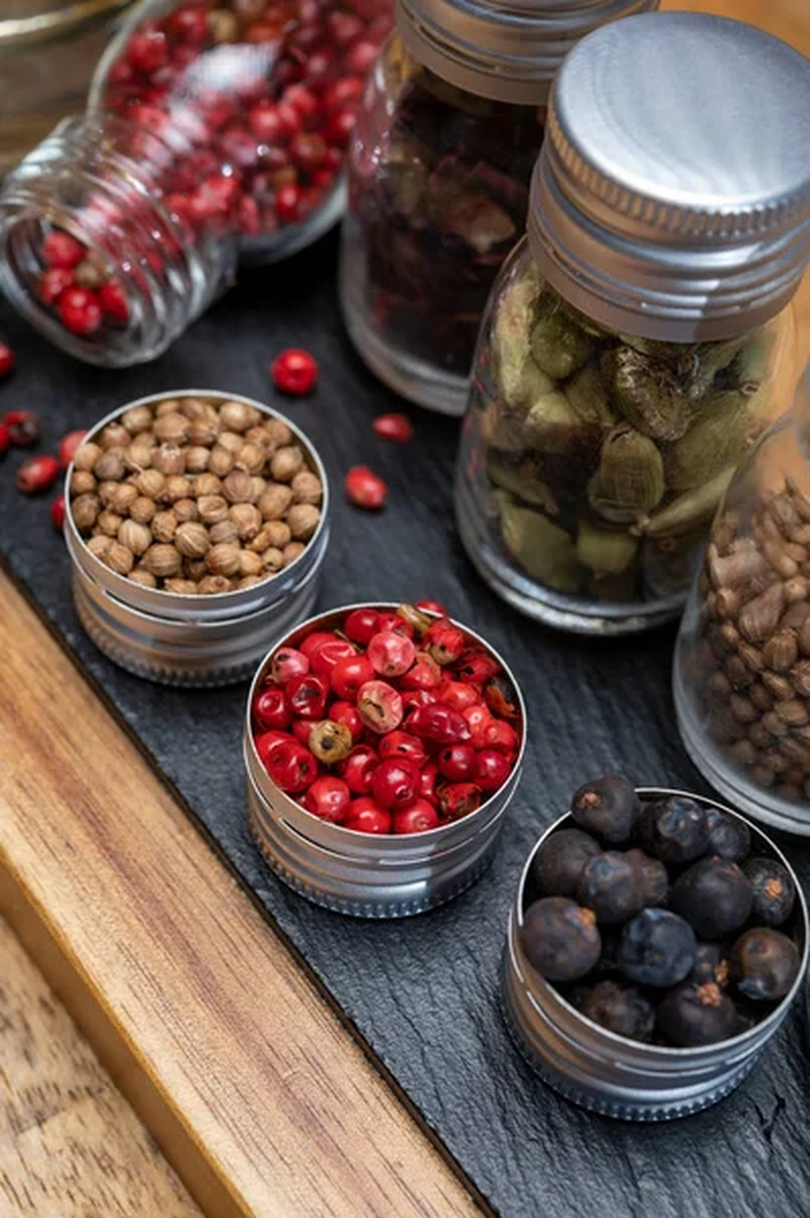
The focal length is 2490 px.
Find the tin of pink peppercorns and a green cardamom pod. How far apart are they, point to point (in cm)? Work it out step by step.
Tin of pink peppercorns: pixel (394, 774), depth ≈ 30.1 cm
Green cardamom pod: pixel (687, 510), depth ≈ 32.4 cm
Gap across the image ≈ 5.0 cm
Depth gap = 32.4 - 30.1 = 2.3 cm
Distance = √(gap across the image² + depth gap²) = √(5.0² + 2.3²) = 5.5 cm
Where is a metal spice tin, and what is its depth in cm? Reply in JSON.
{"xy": [370, 855], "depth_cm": 30.3}
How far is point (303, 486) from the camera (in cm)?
33.6
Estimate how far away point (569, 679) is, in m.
0.344
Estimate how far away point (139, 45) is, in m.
0.366
